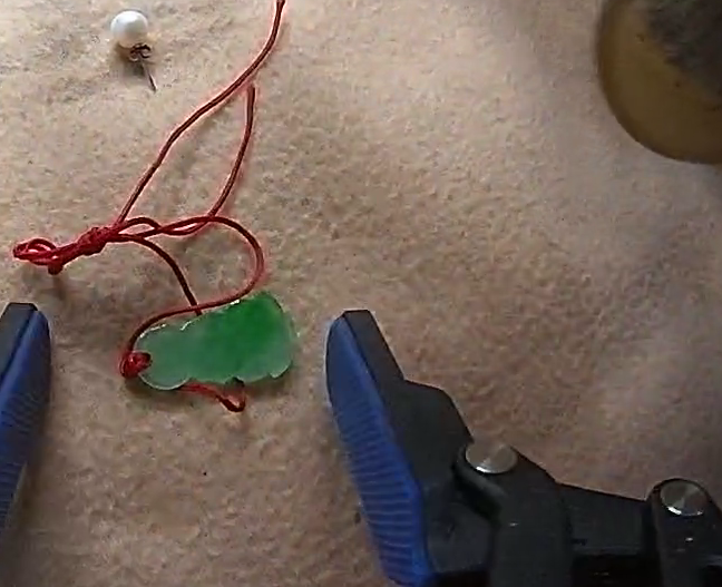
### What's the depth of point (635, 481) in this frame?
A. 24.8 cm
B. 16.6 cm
B

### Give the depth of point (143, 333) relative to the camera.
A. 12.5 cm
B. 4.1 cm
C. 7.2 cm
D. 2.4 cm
A

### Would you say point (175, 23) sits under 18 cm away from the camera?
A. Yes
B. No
A

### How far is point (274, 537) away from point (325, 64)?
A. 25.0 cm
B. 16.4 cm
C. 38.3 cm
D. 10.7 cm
D

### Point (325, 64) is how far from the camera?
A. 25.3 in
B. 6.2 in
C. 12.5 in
B

